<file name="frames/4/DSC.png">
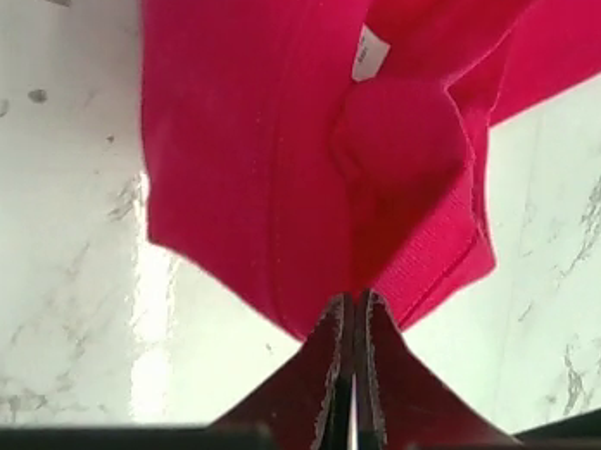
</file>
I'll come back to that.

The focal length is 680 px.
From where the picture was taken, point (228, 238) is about 23.1cm away.
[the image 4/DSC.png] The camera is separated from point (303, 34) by 24.4cm.
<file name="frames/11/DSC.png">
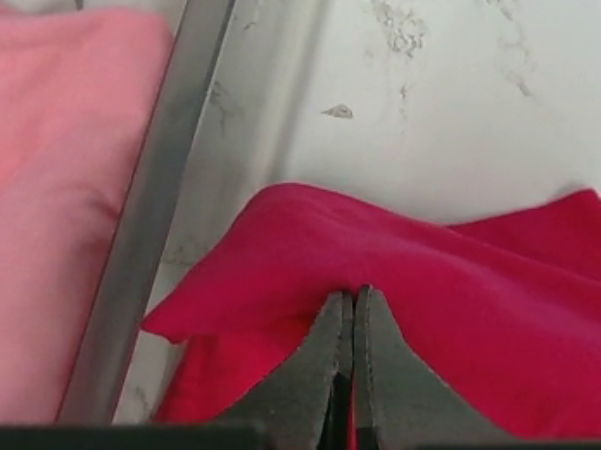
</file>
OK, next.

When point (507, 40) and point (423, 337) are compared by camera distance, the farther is point (507, 40).
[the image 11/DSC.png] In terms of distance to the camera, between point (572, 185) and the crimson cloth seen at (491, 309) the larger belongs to point (572, 185).
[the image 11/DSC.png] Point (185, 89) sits 18.2cm from the camera.
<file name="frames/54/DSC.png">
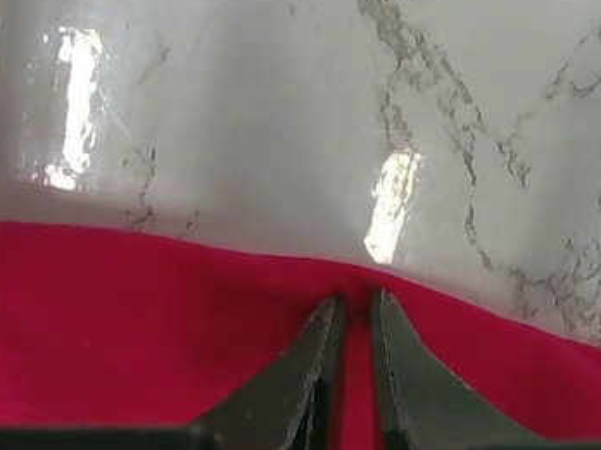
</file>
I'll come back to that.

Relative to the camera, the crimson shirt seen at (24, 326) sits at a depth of 13.7cm.
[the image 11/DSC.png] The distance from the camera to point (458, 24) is 27.5cm.
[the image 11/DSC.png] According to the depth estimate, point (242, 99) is 27.3cm from the camera.
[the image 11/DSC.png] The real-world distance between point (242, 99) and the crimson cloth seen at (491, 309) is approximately 12.8cm.
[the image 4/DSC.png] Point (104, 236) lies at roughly 25.3cm from the camera.
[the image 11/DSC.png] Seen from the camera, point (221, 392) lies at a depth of 23.2cm.
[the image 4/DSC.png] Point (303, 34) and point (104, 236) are 10.3cm apart.
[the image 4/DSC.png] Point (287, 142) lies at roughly 23.9cm from the camera.
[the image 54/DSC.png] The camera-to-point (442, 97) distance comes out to 14.0cm.
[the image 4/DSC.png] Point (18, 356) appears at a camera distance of 24.9cm.
